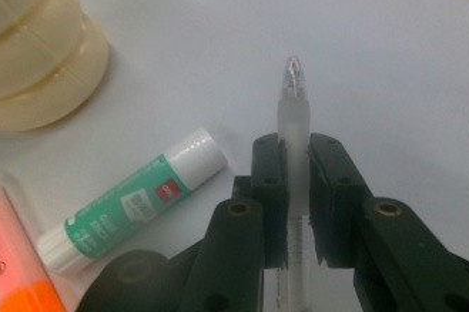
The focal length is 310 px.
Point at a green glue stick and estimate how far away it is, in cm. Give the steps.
Pixel: (164, 180)
Edges: (44, 263), (217, 145)
Span in the image = √((217 − 44)² + (263 − 145)²) = 209 px
Physical span ≈ 9.5 cm
Depth = focal length × physical span ÷ span in the image = 310 × 9.5 ÷ 209 = 14.1 cm
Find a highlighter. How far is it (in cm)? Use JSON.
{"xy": [4, 264], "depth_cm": 15.1}
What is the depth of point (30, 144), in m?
0.20
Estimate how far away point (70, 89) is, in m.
0.19
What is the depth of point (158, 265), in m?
0.06
